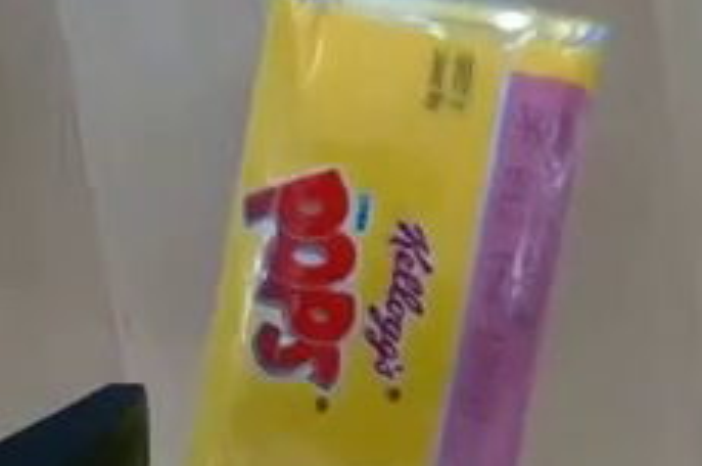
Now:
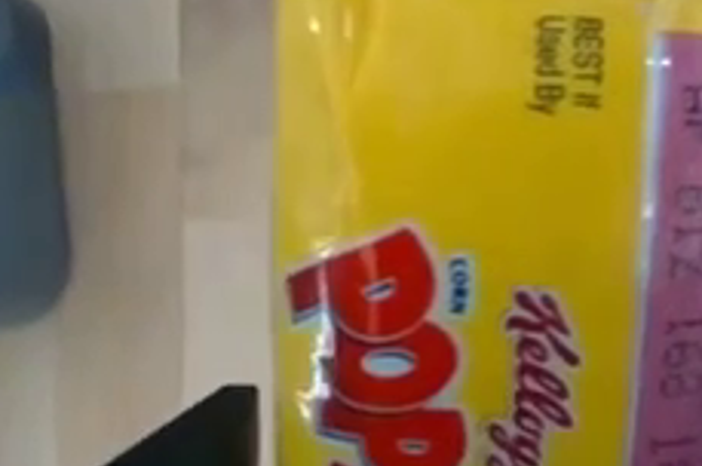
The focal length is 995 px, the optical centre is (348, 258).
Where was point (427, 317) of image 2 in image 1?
moved
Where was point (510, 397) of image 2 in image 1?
moved
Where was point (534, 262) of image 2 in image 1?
moved
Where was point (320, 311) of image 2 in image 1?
moved
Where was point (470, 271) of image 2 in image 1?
moved
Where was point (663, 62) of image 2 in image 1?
moved
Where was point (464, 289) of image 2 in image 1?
moved
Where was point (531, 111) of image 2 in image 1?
moved
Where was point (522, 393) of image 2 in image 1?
moved
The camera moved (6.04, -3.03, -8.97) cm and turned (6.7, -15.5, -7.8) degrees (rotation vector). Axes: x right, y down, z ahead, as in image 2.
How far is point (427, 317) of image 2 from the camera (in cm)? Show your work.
In image 1: it moved, so can't triangulate
Estimated depth ≈ 7.6 cm
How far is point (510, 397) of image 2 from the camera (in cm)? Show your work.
In image 1: it moved, so can't triangulate
Estimated depth ≈ 7.7 cm
